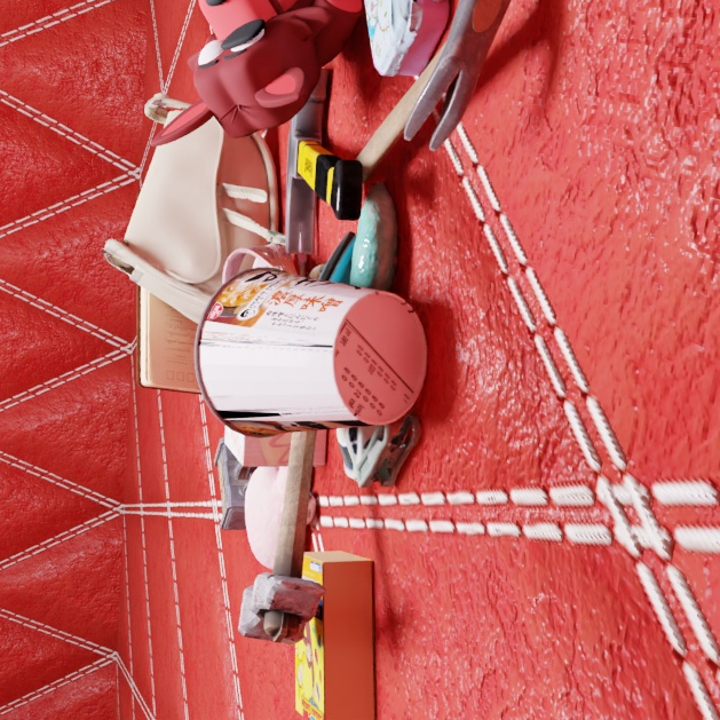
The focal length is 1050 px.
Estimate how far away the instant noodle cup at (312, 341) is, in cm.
71.5
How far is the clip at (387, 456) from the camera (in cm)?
73.3
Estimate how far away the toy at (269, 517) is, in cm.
100.2
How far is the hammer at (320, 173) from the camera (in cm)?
84.5
